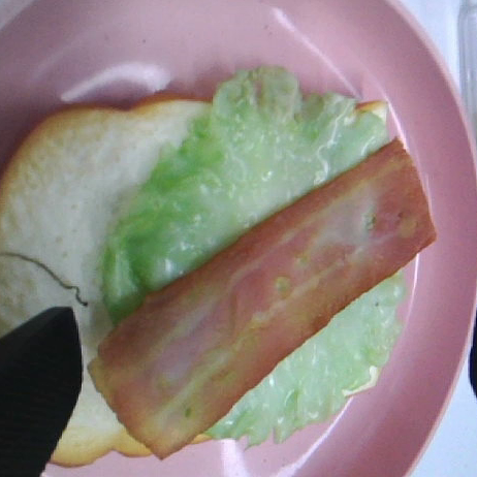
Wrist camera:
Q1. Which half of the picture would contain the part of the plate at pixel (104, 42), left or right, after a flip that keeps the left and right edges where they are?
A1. left

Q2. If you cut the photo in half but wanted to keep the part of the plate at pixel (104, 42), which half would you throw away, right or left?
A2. right

